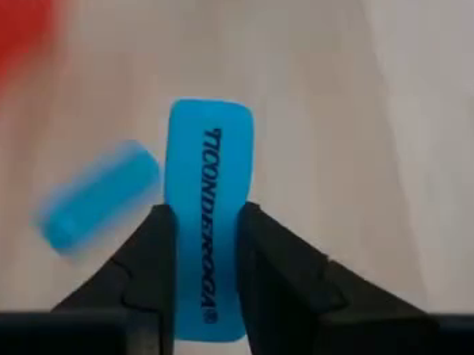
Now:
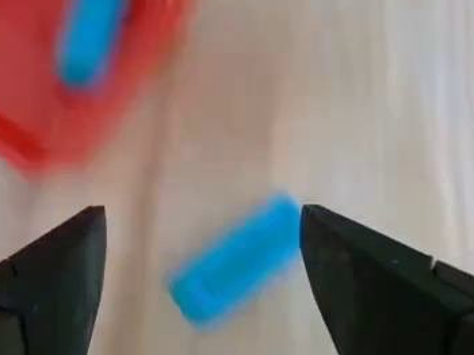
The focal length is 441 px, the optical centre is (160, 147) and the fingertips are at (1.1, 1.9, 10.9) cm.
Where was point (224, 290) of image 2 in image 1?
[87, 219]
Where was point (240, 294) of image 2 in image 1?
[100, 220]
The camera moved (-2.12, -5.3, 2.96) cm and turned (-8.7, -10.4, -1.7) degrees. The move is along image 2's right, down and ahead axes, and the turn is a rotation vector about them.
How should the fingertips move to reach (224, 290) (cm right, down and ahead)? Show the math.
In image 1: (87, 219)
Lens distortion: small
With the camera's turn undone = (87, 219) rotated by (8.7, 10.4, 1.7) degrees = (167, 150)
Parallax in y = 150 - 290 = -140 px
Pixels from centre = 150 - 147 = 3 px
Depth = (focal length * move down - pixels from centre * move ahead) / parallax = (441 * (-5.3) - 3 * 2.96) / (-140) = (-2337.3 - 8.88) / (-140) = -2346.18 / (-140) = 16.8 cm
Right of the camera = (x - centre x) * depth / focal length = (224 - 160) * 16.8 / 441 = 2.4 cm
Down from the camera = (y - centre y) * depth / focal length = (290 - 147) * 16.8 / 441 = 5.4 cm
From the fingertips = (right, down, depth) - fingertips = (2.4, 5.4, 16.8) - (1.1, 1.9, 10.9) = (1.3, 3.5, 5.9) cm
Between the fingers? no
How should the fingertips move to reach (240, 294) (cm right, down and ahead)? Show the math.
In image 1: (100, 220)
Lens distortion: small
With the camera's turn undone = (100, 220) rotated by (8.7, 10.4, 1.7) degrees = (180, 151)
Parallax in y = 151 - 294 = -143 px
Pixels from centre = 151 - 147 = 4 px
Depth = (focal length * move down - pixels from centre * move ahead) / parallax = (441 * (-5.3) - 4 * 2.96) / (-143) = (-2337.3 - 11.84) / (-143) = -2349.14 / (-143) = 16.4 cm
Right of the camera = (x - centre x) * depth / focal length = (240 - 160) * 16.4 / 441 = 3.0 cm
Down from the camera = (y - centre y) * depth / focal length = (294 - 147) * 16.4 / 441 = 5.5 cm
From the fingertips = (right, down, depth) - fingertips = (3.0, 5.5, 16.4) - (1.1, 1.9, 10.9) = (1.9, 3.6, 5.5) cm
Between the fingers? no
